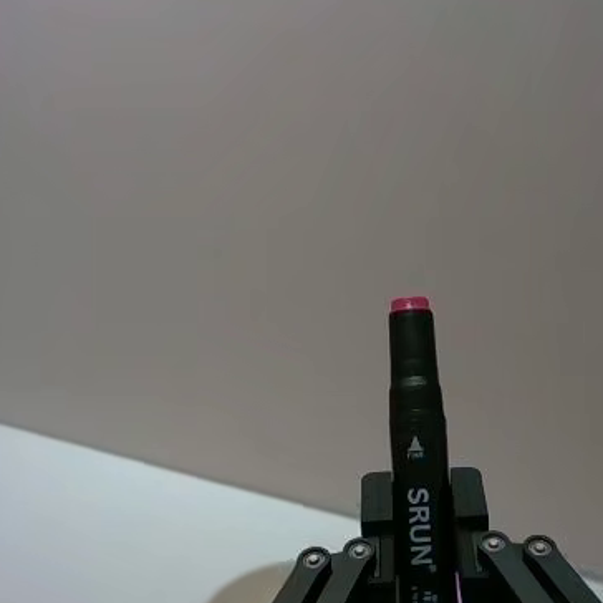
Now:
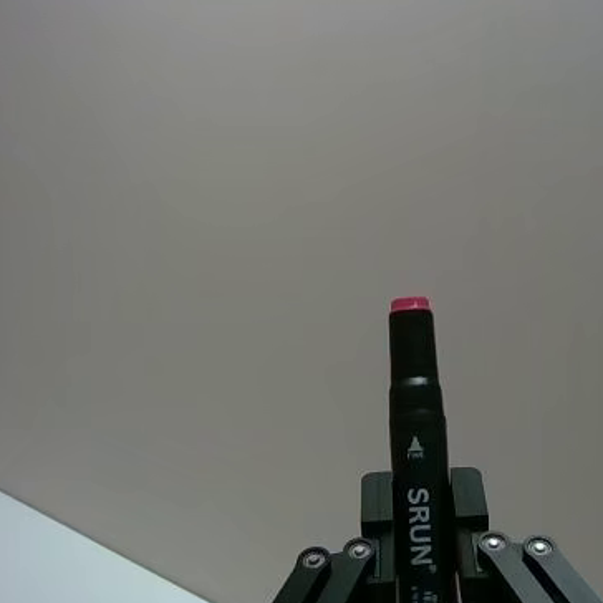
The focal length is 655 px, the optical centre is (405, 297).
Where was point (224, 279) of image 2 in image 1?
[108, 157]
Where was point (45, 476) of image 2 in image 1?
out of view
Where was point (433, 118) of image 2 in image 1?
out of view
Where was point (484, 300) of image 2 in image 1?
[346, 148]
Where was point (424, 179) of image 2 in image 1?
[276, 39]
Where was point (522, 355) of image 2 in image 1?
[384, 193]
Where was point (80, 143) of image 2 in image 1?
out of view
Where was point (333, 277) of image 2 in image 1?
[210, 143]
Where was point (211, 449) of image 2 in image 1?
[131, 315]
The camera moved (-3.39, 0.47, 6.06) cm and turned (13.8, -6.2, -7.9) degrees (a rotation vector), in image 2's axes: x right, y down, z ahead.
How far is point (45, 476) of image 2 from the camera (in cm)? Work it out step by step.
Same point in image 1: out of view, so can't triangulate
Depth by eye: about 63.9 cm
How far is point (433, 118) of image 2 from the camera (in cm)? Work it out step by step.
Same point in image 1: out of view, so can't triangulate
Depth by eye: about 43.8 cm
